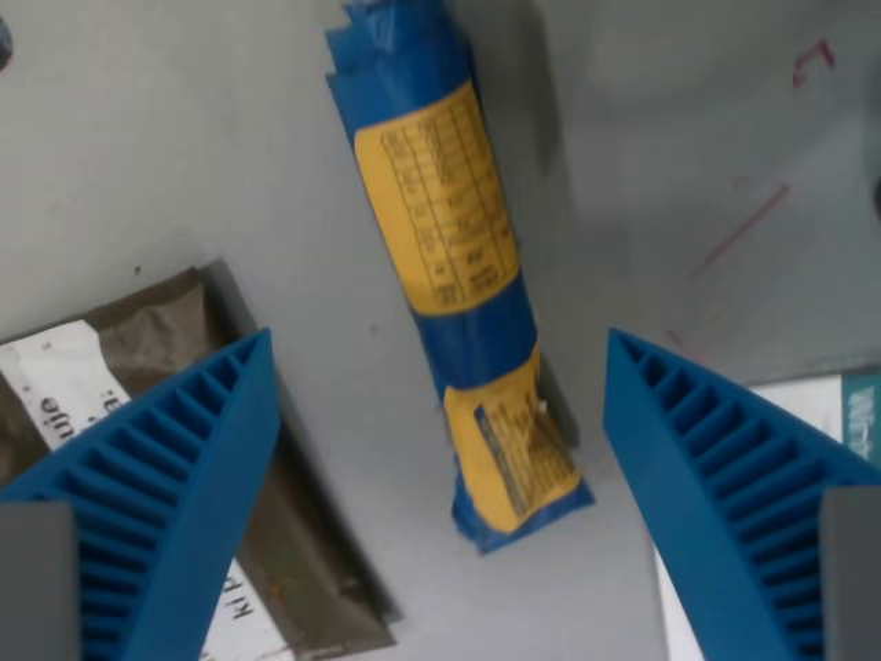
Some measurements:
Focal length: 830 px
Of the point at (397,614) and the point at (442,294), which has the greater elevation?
point at (442,294)
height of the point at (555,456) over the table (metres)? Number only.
0.023
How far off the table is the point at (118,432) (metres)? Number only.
0.136
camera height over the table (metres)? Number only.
0.230
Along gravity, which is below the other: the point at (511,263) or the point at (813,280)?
point at (813,280)
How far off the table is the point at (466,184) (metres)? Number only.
0.032
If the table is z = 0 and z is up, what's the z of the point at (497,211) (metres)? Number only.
0.027
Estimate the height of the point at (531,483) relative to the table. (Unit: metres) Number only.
0.029
